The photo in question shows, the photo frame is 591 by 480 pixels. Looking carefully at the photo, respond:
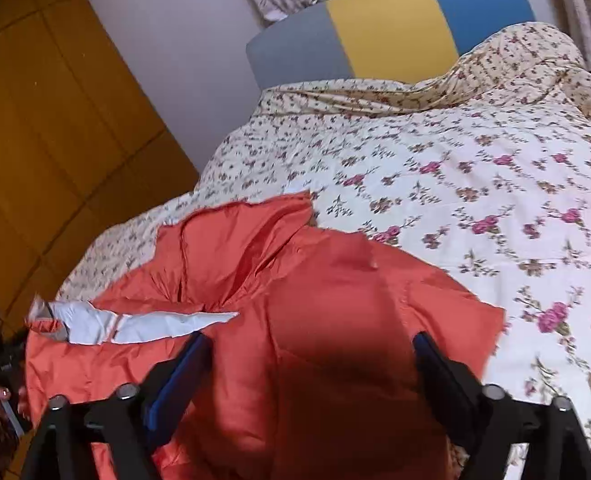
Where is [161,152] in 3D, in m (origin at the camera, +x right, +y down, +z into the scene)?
(-0.892, -0.598, 1.654)

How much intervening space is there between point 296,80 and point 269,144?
34.9 cm

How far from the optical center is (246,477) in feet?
0.267

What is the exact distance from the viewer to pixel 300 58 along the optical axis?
0.880 meters

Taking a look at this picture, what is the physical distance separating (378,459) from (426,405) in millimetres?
26

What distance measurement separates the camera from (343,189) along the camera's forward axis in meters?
0.361

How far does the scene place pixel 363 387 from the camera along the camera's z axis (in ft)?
0.294

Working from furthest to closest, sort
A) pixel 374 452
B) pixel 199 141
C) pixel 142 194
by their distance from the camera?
pixel 199 141 → pixel 142 194 → pixel 374 452

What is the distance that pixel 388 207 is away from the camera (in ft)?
0.981

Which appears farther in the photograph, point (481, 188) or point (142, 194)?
point (142, 194)

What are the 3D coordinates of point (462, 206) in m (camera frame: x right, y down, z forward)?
(0.170, -0.037, 0.249)

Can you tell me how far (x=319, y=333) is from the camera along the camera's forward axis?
0.107 meters

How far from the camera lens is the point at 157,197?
162.0cm

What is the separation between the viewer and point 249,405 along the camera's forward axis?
0.096m

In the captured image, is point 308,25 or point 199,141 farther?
point 199,141

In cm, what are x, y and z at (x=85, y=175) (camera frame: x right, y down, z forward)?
(-115.3, -38.0, 118.6)

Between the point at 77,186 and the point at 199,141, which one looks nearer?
the point at 77,186

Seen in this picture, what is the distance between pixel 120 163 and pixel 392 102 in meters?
1.474

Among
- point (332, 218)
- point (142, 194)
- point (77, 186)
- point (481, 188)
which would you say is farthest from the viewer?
point (142, 194)

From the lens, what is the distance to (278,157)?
0.705 m

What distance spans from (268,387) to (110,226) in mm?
1597

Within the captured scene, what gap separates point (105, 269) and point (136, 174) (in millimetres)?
1111

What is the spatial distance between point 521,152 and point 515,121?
24.8 cm
